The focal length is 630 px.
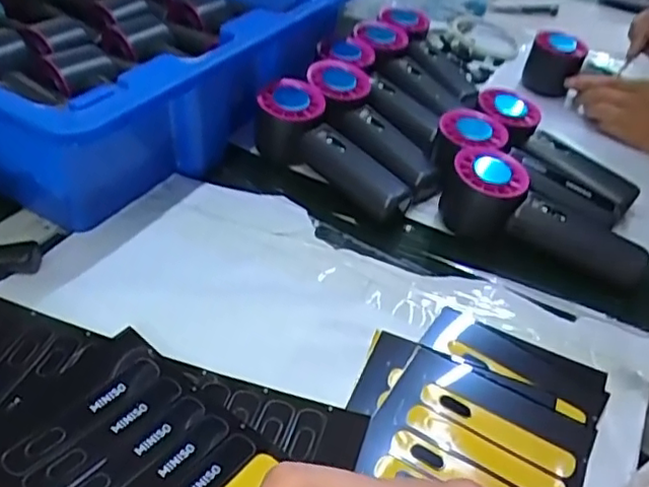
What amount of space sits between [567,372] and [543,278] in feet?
0.29

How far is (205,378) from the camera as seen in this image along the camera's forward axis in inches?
14.02

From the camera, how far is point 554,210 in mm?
476

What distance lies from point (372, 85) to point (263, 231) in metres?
0.19

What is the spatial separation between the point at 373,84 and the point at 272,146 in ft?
0.39

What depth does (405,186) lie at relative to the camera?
0.48 metres

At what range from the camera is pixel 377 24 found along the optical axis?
0.67 m

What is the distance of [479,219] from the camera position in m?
0.47

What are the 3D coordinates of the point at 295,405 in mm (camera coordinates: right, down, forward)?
(-16, 92, 355)

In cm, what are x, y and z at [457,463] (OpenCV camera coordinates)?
(7.3, 12.1, 34.5)

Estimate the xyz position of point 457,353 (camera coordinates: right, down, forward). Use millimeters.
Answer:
(86, 71, 405)

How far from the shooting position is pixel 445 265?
46.9cm

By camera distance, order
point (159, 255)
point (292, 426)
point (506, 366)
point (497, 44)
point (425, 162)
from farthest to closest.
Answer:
1. point (497, 44)
2. point (425, 162)
3. point (159, 255)
4. point (506, 366)
5. point (292, 426)

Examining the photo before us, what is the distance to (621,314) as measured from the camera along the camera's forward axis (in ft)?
1.46

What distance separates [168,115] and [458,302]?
25.7 cm

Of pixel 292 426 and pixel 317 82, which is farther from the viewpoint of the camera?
pixel 317 82

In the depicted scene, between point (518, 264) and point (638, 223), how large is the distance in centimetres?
15.5

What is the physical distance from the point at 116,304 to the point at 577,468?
0.30 m

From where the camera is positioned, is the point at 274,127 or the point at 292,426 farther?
the point at 274,127

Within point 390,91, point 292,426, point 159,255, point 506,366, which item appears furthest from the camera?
point 390,91

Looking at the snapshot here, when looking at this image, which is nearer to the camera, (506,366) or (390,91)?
(506,366)

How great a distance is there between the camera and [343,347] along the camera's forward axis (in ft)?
1.32

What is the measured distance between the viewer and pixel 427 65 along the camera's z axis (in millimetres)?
658
